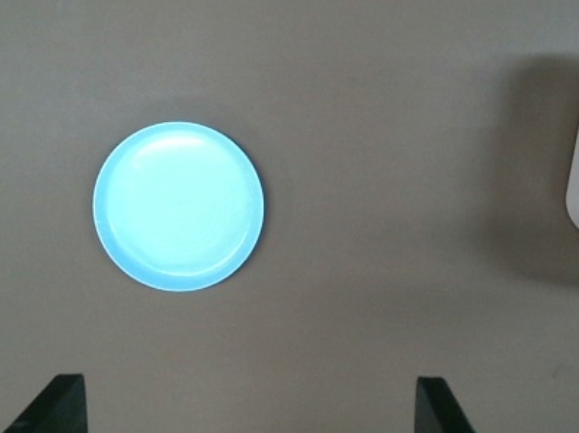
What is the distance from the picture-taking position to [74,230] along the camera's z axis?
0.627 metres

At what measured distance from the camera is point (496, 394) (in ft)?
2.159

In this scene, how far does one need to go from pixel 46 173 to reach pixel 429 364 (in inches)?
19.20

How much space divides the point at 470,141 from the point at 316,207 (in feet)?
0.618

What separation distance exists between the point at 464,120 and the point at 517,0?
0.471ft

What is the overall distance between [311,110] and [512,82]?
226 millimetres

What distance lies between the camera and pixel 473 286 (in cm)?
64.3

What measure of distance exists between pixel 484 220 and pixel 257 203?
25.9 cm

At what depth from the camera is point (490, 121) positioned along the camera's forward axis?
0.623 meters

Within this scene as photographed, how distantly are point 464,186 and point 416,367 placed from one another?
0.216 meters

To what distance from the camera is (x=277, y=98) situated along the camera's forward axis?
0.616 metres

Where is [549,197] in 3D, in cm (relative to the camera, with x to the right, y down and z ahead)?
(29.5, -2.2, 63.4)

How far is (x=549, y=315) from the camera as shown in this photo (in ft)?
2.128

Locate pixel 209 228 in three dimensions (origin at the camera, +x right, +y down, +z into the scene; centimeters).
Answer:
(-8.9, 1.2, 62.4)

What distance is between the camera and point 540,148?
24.70 inches

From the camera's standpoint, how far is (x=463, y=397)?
65.8 cm

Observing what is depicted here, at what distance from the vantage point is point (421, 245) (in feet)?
2.090

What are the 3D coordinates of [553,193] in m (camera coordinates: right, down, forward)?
(0.300, -0.026, 0.633)
